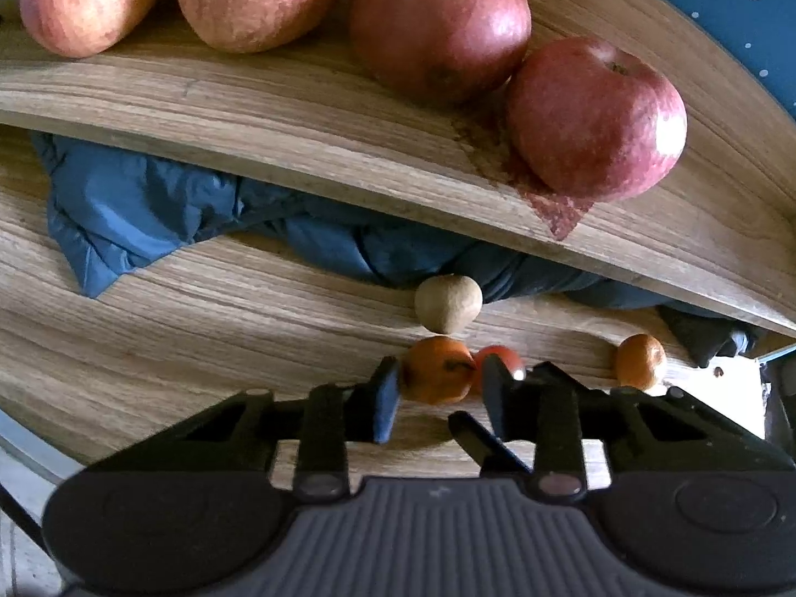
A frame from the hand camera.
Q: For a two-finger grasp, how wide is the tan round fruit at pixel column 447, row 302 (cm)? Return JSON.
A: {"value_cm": 3.0}
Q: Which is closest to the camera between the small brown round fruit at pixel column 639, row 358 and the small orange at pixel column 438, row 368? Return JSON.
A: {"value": "small orange"}
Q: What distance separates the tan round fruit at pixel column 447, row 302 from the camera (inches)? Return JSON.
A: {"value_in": 6.8}
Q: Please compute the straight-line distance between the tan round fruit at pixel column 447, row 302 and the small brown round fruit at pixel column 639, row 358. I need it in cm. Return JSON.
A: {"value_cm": 11.5}
